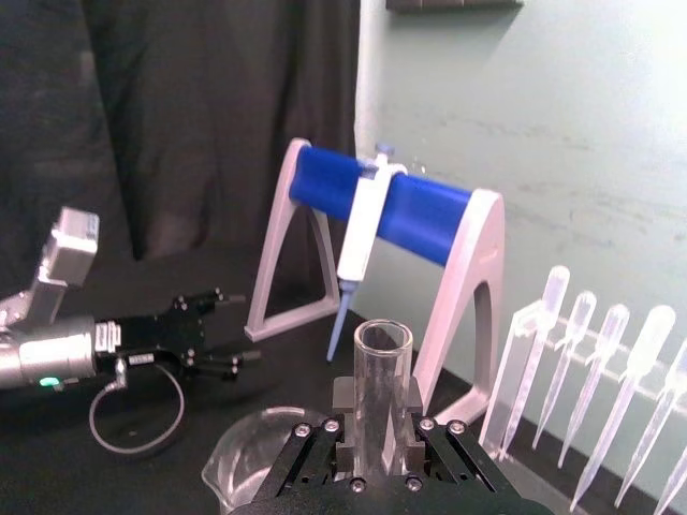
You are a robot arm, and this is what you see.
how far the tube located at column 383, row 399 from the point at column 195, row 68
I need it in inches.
I'd say 30 in.
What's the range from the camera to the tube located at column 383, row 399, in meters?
It's about 0.14 m away.
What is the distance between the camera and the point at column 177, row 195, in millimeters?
Approximately 803 mm.
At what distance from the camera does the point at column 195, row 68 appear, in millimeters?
Somewhere near 742 mm.
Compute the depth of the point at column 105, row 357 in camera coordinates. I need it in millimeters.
Close to 378 mm.
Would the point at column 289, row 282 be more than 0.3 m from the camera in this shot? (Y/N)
Y
